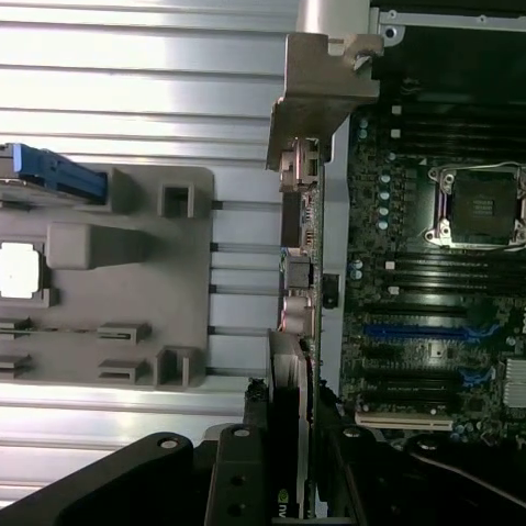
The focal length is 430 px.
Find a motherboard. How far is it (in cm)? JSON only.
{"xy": [483, 316], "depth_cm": 39.3}
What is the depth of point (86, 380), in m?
0.409
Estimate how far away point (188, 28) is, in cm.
40.1
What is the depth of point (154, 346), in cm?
41.0
